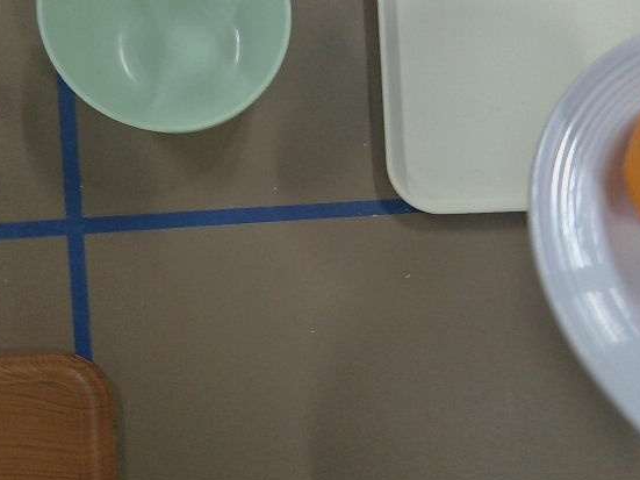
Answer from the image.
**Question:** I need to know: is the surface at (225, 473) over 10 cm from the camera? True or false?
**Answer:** true

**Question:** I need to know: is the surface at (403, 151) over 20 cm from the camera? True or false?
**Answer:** true

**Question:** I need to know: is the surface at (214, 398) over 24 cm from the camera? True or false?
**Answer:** true

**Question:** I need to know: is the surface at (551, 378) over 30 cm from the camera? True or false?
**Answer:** true

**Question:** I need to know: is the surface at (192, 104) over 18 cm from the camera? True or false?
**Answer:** true

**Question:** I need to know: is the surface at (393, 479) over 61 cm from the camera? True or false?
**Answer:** false

